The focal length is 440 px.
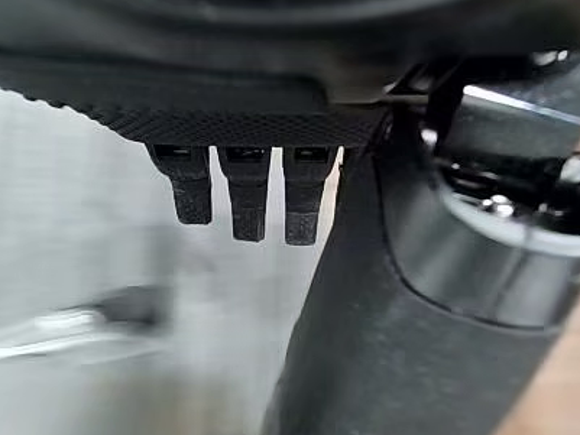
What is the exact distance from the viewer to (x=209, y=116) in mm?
82

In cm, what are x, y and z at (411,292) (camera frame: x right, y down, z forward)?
(1.7, 1.1, 6.2)

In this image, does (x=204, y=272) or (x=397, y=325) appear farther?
(x=204, y=272)

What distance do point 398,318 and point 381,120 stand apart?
0.032 meters

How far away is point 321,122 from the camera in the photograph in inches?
3.08

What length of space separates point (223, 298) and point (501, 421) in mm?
601

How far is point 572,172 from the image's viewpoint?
0.214ft

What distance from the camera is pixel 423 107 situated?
0.212ft

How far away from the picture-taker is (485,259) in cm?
5.7

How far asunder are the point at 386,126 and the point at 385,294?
1.00 inches

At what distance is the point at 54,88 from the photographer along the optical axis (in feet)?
0.218

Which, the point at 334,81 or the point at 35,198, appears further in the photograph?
the point at 35,198

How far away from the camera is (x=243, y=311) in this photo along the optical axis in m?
0.660

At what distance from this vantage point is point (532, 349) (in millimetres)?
62

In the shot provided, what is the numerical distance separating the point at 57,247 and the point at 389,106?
604 mm

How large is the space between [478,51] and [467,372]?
0.046 m

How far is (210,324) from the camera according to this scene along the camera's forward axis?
632 millimetres

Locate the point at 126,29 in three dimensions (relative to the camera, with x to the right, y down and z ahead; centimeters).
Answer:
(-2.1, -2.4, 5.5)

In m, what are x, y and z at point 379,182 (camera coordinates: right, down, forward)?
(0.013, -0.005, 0.064)

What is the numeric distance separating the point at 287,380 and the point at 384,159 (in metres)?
0.051

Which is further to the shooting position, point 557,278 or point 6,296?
point 6,296
